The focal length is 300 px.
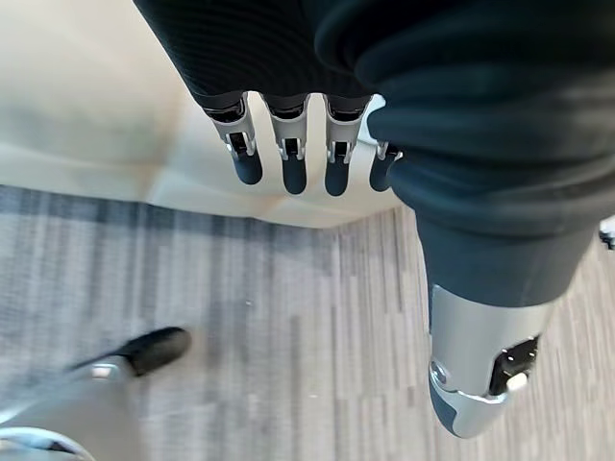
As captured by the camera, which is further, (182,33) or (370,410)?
(370,410)

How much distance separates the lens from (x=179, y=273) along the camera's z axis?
579 mm

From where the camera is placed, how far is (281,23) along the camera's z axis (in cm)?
6.3

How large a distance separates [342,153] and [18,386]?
576 millimetres

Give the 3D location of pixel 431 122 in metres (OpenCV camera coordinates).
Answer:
(0.020, -0.021, 0.050)

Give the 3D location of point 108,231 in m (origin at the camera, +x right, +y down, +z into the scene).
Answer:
(-0.358, -0.027, 0.528)

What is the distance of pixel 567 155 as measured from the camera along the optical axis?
0.043 m

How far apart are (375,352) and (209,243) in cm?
52.8

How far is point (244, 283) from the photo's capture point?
0.649 m

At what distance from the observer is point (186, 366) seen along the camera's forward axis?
0.562m

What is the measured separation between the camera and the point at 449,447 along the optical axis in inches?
37.91

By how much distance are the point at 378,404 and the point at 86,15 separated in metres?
0.902

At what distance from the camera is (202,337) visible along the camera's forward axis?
0.585 metres

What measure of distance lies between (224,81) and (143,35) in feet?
0.608

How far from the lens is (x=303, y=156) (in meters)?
0.174

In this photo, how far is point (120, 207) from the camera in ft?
1.779

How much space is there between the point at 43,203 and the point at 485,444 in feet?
4.735

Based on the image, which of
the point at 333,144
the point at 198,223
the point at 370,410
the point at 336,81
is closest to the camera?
the point at 336,81

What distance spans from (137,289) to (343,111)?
54.0 centimetres

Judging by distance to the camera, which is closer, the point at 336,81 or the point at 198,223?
the point at 336,81

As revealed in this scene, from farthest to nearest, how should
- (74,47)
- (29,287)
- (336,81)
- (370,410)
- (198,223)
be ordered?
(370,410), (198,223), (29,287), (74,47), (336,81)

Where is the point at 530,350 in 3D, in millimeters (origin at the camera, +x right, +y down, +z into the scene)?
(44, 21, 60)
